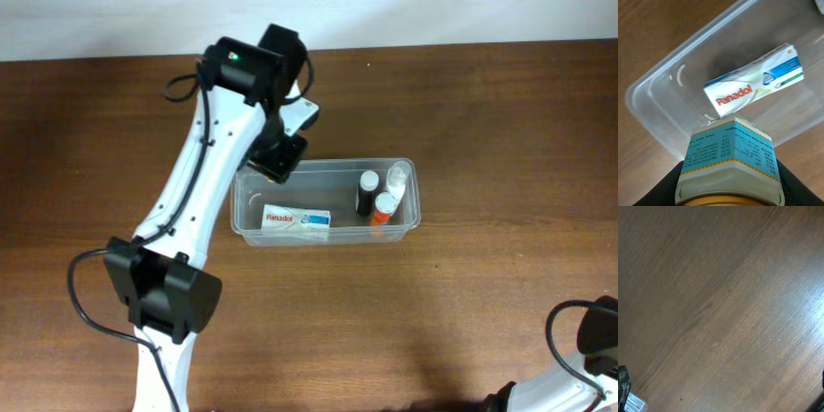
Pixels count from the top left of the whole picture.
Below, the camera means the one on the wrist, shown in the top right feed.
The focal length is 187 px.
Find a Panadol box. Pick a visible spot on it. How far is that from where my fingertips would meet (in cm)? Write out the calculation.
Where the fingertips would meet: at (729, 168), depth ≈ 9.5 cm
Panadol box: at (754, 84), depth ≈ 23.2 cm
Ahead = object depth - fingertip depth = 23.2 - 9.5 = 13.7 cm
Right of the fingertips ≈ 2.9 cm
Down from the fingertips ≈ -5.7 cm
Total distance = √(ahead² + right² + down²) = √(13.7² + 2.9² + (-5.7)²) = 15.1 cm
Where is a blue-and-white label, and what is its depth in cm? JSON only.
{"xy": [729, 156], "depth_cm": 7.1}
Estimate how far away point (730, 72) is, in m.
0.243
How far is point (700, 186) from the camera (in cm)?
6.6
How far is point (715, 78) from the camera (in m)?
0.267
